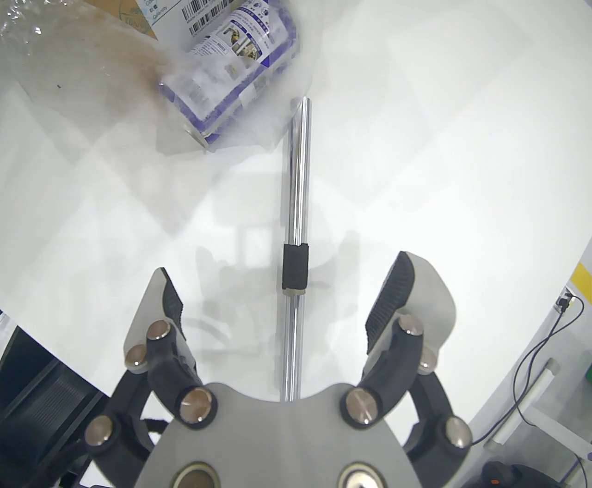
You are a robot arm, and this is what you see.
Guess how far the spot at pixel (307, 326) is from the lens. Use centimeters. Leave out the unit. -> 18.1
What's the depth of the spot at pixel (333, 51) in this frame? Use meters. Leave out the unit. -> 0.168
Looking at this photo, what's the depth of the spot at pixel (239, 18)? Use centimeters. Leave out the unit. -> 12.5
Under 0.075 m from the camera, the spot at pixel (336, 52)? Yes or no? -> no
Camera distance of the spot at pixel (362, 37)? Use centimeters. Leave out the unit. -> 16.7
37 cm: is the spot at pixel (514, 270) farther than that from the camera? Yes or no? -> no
